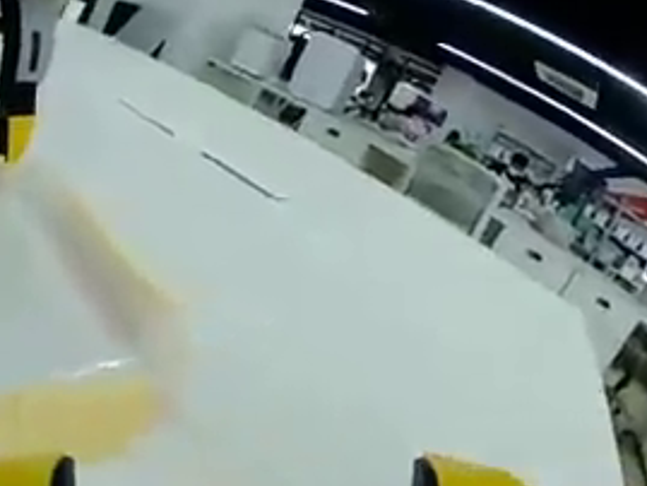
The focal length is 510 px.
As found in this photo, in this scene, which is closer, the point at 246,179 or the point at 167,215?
the point at 167,215

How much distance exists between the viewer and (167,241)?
1.145 ft

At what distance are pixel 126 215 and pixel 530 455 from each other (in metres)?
0.347

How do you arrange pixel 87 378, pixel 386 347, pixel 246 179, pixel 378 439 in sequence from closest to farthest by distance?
pixel 87 378, pixel 378 439, pixel 386 347, pixel 246 179

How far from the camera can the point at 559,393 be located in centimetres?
51.5

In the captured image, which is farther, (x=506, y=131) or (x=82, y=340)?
(x=506, y=131)

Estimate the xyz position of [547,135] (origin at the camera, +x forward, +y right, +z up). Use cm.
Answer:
(482.7, 233.9, 108.3)

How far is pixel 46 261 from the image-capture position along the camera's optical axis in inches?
9.44

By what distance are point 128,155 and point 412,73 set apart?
4910 millimetres

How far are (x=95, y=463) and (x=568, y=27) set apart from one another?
14.681 feet

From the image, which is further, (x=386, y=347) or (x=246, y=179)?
(x=246, y=179)

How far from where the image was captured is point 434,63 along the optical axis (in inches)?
196.09

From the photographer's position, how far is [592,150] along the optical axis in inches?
185.64

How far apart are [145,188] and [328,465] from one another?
307 millimetres

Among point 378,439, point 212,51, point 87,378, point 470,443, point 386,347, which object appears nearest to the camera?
point 87,378

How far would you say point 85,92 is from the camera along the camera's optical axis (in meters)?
0.695

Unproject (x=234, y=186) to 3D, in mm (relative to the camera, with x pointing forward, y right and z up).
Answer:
(604, -106, 68)

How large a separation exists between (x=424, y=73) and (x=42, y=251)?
16.997ft

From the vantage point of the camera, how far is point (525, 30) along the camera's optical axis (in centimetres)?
417.3

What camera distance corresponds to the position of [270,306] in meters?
0.341

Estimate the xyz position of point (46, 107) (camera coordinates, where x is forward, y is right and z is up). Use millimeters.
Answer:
(518, -319, 163)

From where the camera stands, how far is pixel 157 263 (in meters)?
0.310

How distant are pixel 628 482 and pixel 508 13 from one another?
377.8 centimetres
